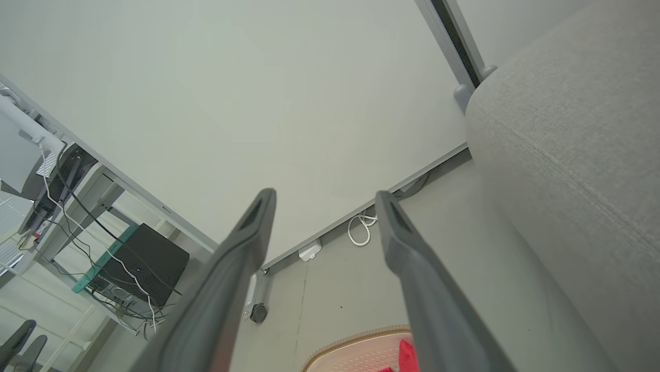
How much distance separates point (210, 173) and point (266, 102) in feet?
1.007

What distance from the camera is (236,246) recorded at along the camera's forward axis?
7.7 cm

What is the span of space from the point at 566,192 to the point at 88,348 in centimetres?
319.5

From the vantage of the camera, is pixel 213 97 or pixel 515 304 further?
pixel 213 97

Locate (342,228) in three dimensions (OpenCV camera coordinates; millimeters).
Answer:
(59, 170, 999)

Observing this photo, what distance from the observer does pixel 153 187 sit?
2.740 ft

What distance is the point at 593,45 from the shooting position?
0.863 feet

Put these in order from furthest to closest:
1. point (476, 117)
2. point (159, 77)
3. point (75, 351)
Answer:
point (75, 351), point (159, 77), point (476, 117)

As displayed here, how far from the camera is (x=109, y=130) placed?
2.386 feet

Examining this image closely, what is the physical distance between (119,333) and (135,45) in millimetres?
2390

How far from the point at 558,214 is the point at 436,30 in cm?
53.8

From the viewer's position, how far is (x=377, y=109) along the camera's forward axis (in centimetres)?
69.4

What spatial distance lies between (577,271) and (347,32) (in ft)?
1.994

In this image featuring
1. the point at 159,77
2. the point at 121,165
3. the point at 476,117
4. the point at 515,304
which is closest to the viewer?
the point at 476,117

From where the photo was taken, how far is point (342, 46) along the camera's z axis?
2.000 feet

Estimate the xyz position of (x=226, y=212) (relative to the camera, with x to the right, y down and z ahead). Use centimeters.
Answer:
(-35.7, 9.5, 89.1)

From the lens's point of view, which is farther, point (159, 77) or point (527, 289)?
point (159, 77)

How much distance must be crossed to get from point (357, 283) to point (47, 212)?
1.424 meters

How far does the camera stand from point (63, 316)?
209.7 centimetres

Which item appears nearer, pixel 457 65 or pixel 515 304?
pixel 515 304

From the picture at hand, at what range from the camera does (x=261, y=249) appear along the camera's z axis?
86 millimetres

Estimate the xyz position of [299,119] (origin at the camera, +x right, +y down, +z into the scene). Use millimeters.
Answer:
(-78, -186, 709)

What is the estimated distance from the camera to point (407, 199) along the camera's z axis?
2.821 ft
